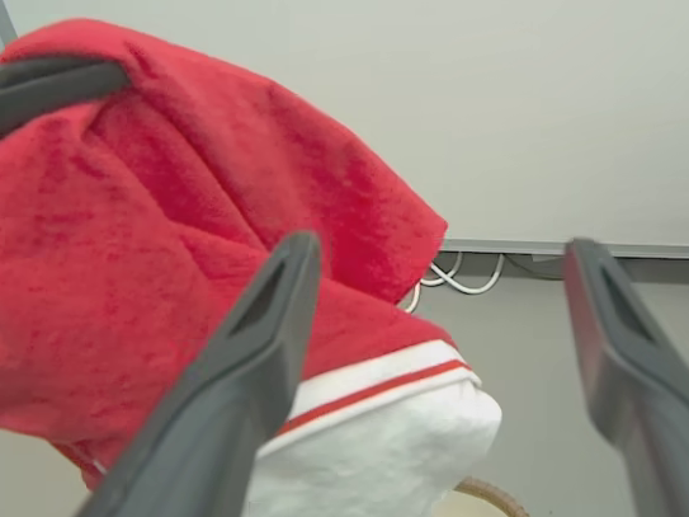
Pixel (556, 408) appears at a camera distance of 68.6 centimetres.
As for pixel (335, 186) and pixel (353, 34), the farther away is pixel (353, 34).
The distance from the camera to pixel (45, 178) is 14.6 centimetres.
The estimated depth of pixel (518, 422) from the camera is 68.1 centimetres.
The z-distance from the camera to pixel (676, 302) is 77.8 centimetres.
